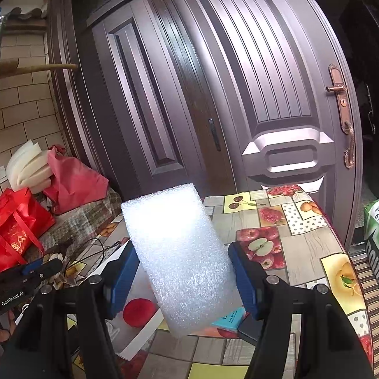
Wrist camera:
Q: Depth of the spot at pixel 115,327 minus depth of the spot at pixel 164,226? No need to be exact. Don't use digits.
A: Sixteen centimetres.
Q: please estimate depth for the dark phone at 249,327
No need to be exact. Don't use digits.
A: Twenty-one centimetres.
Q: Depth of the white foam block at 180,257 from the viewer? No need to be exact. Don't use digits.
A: Ten centimetres.
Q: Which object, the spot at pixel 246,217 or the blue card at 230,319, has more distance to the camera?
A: The spot at pixel 246,217.
